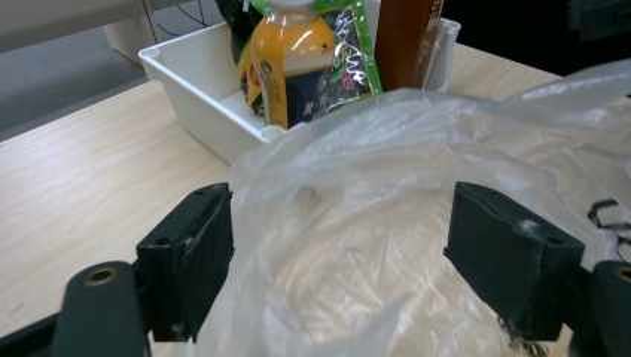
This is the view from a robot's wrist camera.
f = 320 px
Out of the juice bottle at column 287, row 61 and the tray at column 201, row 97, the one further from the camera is the tray.
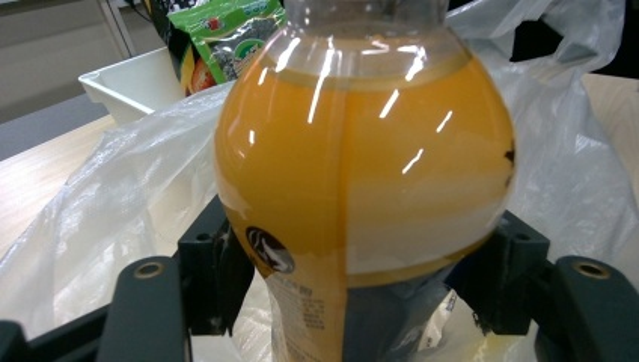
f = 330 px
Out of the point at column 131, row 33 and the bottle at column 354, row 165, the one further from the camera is the point at column 131, row 33.
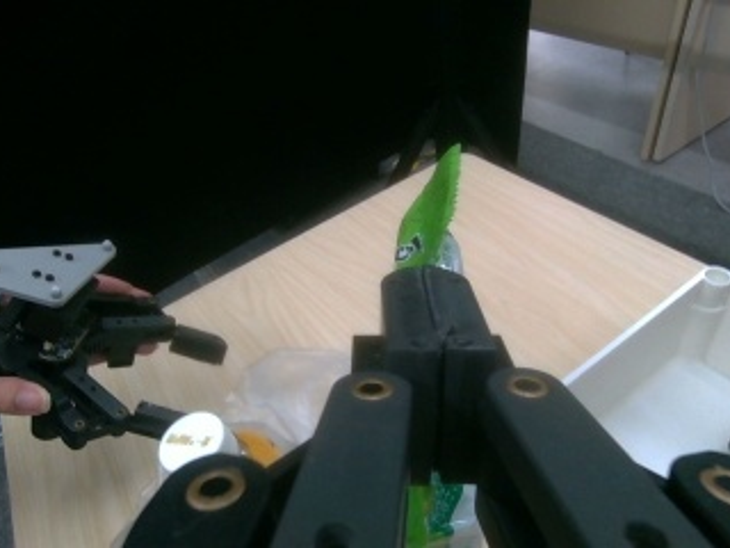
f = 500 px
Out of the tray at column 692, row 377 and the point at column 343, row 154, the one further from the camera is the point at column 343, row 154.
